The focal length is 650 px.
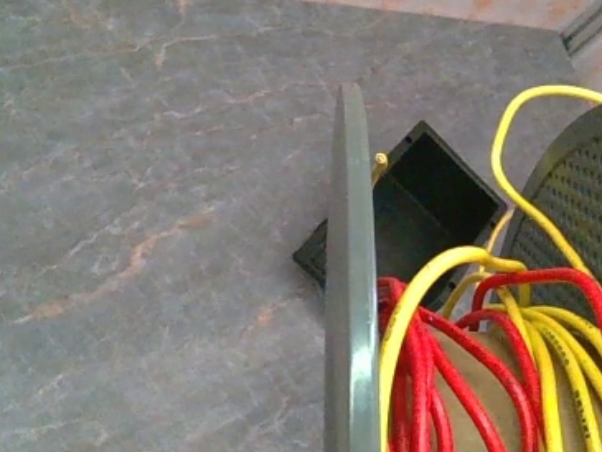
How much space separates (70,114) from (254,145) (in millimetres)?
160

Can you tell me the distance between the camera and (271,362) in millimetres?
538

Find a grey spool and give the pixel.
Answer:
(350,253)

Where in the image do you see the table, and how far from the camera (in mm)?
(61,203), 527 mm

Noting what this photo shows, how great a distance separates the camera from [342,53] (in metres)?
0.72

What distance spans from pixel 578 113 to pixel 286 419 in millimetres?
604

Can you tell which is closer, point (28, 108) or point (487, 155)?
point (28, 108)

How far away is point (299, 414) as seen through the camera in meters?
0.53

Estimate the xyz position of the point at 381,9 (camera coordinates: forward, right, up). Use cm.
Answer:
(78.1, 9.7, 25.6)

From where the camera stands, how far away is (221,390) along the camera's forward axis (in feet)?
1.68

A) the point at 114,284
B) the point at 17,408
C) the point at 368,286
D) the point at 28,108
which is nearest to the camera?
the point at 368,286

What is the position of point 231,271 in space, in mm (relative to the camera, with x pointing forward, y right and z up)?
(560, -58, -39)

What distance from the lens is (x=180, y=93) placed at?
2.019 feet

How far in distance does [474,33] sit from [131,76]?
1.499 ft

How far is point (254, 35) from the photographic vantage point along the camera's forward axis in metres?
0.68

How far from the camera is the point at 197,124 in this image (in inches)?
23.94

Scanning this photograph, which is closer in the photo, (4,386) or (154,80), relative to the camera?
(4,386)

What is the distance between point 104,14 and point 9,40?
89 millimetres

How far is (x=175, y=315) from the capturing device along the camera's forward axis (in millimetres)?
524
